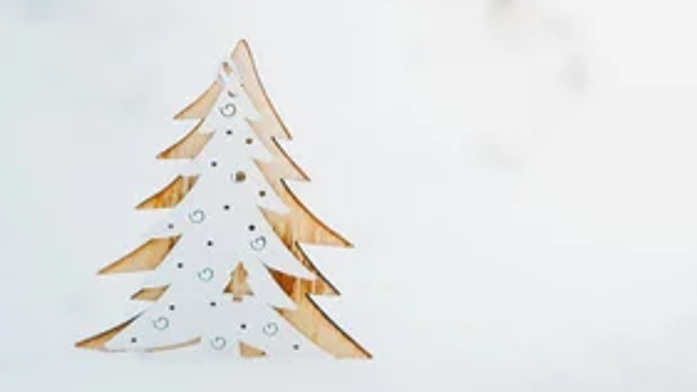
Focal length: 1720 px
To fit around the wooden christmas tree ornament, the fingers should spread 12 centimetres.
